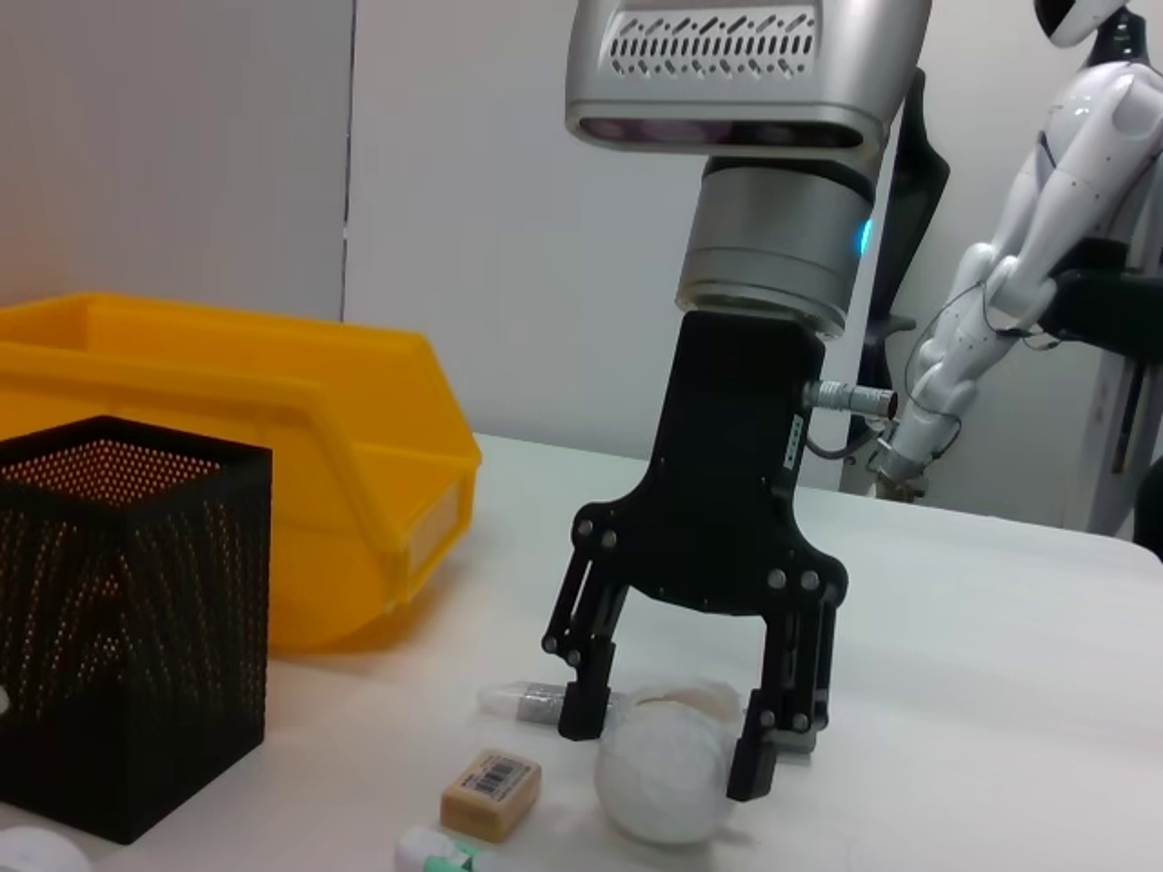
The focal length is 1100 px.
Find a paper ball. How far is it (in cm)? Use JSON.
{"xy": [664, 780], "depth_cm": 34.6}
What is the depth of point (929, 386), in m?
1.971
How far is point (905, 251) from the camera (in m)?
2.598
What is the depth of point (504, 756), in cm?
38.5
